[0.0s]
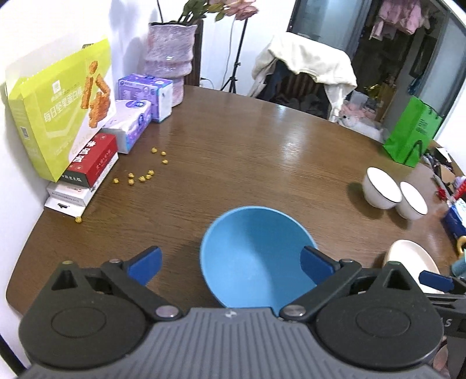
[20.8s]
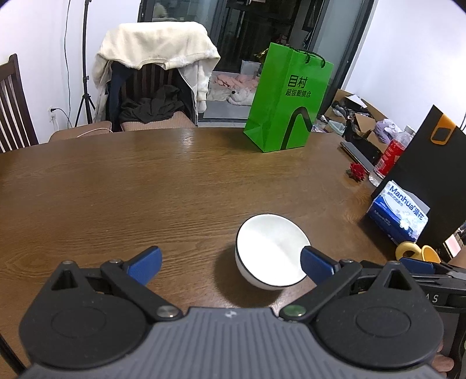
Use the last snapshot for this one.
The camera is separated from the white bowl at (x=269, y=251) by 33.8 cm.
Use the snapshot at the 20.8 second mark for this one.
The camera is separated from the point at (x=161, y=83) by 108.4 cm.
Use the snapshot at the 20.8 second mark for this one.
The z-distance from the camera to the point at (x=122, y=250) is 29.7 cm.
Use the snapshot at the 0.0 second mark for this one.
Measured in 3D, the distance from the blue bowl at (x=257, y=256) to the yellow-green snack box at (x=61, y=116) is 36.1 cm.
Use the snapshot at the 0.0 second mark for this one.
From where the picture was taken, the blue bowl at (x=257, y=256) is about 31.2 cm away.
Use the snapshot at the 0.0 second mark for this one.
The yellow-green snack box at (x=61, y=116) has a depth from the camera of 23.0 cm.
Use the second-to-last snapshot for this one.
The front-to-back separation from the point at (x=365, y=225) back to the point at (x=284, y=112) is 28.5 cm.
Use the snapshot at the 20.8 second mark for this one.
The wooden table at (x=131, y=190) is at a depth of 38.3 cm.
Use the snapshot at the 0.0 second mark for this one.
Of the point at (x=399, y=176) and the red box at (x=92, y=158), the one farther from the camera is the point at (x=399, y=176).
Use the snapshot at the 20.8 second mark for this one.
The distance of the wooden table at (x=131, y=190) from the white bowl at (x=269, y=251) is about 27.3 cm.
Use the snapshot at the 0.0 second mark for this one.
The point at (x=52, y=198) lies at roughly 30.2 cm from the camera.
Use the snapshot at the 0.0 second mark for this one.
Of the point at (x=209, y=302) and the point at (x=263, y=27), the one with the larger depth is the point at (x=263, y=27).
